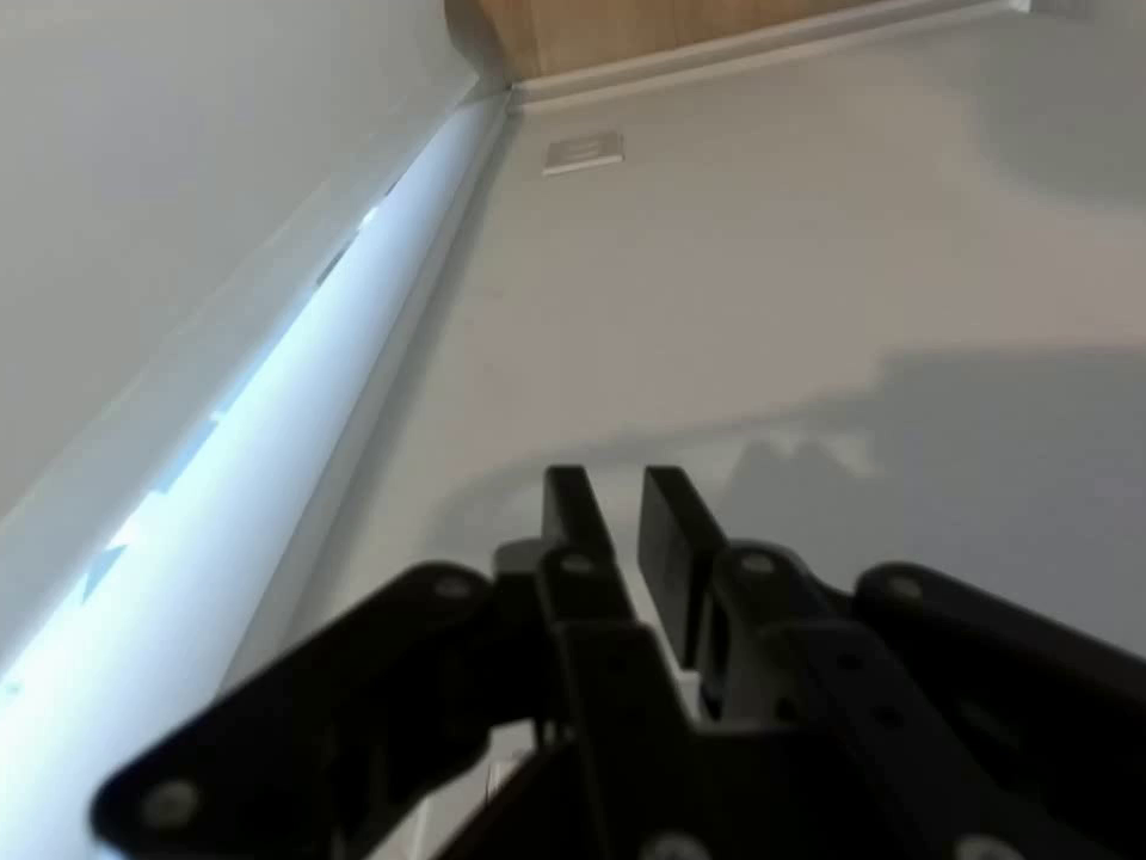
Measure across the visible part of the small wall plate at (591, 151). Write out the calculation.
Actual span ≈ 7.0 cm
Opposite edges: (545, 159), (622, 145)
Span in the image = sqrt((622 - 545)^2 + (159 - 145)^2) = 78 px
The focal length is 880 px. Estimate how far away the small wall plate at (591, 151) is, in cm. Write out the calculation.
Depth = focal length * actual span / span in the image = 880 * 7.0 / 78 = 79.0 cm
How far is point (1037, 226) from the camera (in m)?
0.434
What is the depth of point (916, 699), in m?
0.092
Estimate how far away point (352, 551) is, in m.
0.346
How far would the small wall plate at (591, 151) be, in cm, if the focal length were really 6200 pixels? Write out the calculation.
Depth = focal length * actual span / span in the image = 6200 * 7.0 / 78 = 556.4 cm
